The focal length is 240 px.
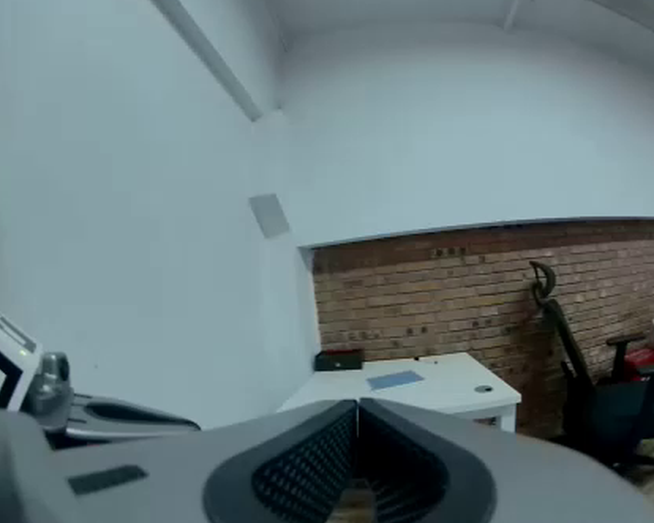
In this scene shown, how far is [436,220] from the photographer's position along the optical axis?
111.2 centimetres

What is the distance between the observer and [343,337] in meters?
1.294

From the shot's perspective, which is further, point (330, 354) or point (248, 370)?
point (330, 354)

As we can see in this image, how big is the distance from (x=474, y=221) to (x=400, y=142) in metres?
0.584

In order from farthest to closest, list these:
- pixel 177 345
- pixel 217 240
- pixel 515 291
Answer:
pixel 515 291 > pixel 217 240 > pixel 177 345

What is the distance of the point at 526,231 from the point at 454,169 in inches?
22.41

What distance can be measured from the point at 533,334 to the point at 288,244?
1.447m

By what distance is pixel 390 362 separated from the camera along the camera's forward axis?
1.144 m

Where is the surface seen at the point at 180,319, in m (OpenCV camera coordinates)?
(-0.463, 0.173, 0.694)

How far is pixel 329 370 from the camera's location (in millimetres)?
1144

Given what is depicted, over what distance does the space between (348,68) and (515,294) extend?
1.742 meters

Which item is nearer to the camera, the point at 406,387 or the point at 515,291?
the point at 406,387

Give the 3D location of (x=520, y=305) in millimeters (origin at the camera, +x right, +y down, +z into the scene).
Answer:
(1065, 228, 1046)

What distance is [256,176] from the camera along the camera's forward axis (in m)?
1.200

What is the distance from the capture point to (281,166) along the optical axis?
125.0cm

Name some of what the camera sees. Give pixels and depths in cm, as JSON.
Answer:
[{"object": "notebook", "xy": [394, 378], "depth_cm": 89.4}]

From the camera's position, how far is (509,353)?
1022 mm

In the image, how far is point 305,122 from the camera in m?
1.363
